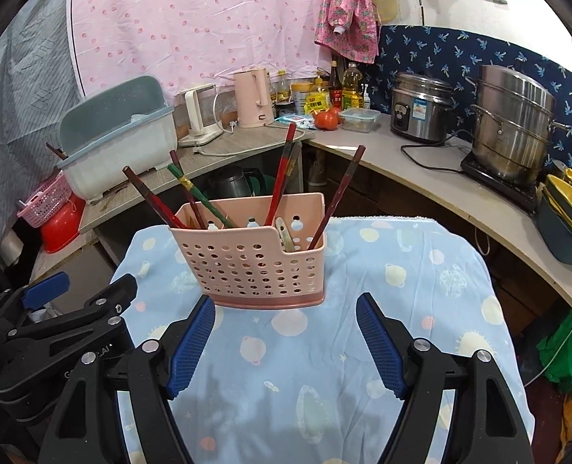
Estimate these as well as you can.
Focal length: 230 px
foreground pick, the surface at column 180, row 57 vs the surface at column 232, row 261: The surface at column 232, row 261.
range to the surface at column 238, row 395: 23.3 cm.
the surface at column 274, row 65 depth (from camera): 91.5 cm.
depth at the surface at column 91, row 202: 54.4 cm.
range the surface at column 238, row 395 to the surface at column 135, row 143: 66.7 cm.
